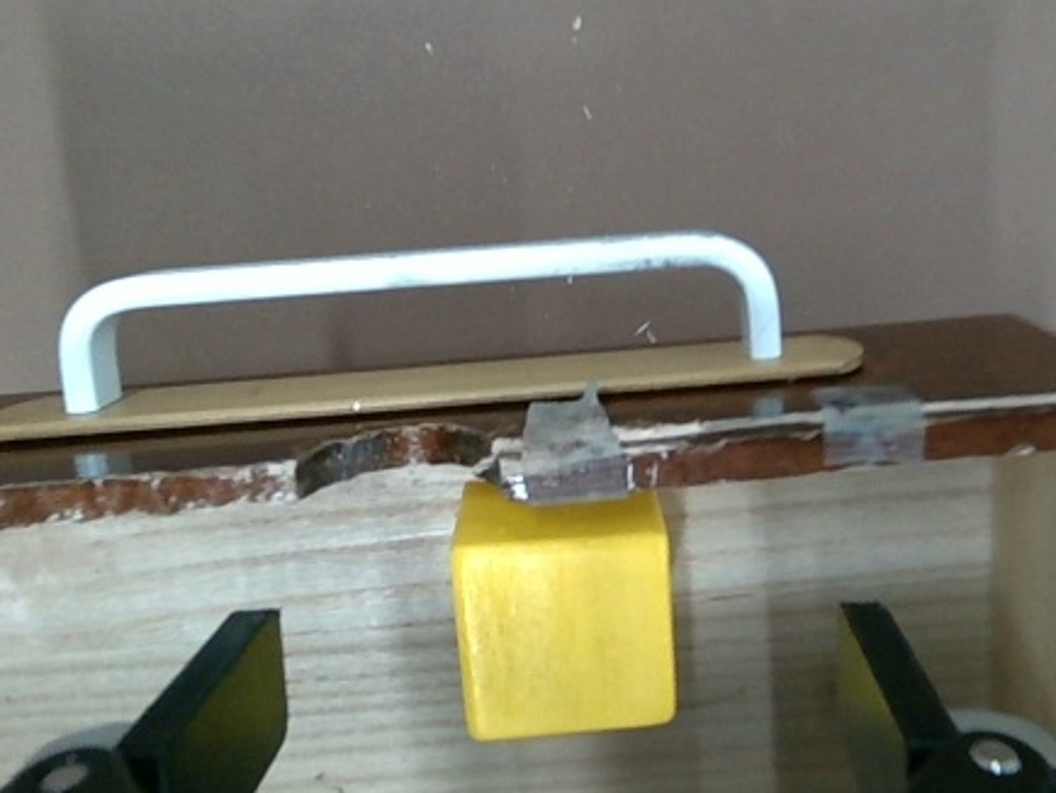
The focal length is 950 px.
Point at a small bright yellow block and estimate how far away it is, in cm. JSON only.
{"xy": [560, 585], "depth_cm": 20.3}
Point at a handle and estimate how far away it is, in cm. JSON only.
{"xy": [91, 370], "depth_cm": 21.2}
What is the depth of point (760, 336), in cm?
22.2
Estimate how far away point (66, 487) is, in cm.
17.8
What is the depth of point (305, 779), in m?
0.264
